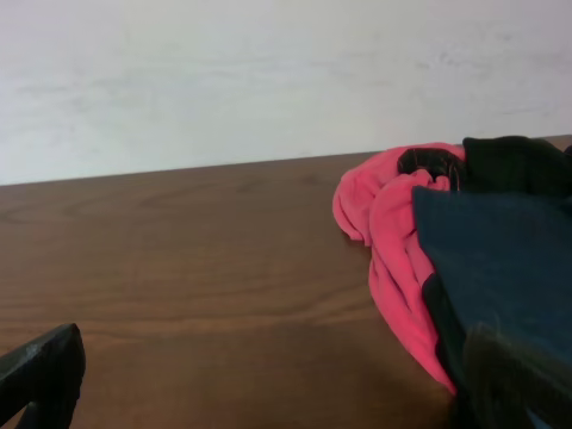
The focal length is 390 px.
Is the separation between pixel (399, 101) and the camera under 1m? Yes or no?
Yes

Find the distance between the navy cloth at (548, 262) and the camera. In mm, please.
323mm, roughly.

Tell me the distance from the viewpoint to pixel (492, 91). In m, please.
The camera is 0.612m from pixel (492, 91).

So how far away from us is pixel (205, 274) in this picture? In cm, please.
38.6cm or so.

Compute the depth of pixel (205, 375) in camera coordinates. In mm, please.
Around 285mm.

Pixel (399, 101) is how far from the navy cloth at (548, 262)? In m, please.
Around 0.353m.

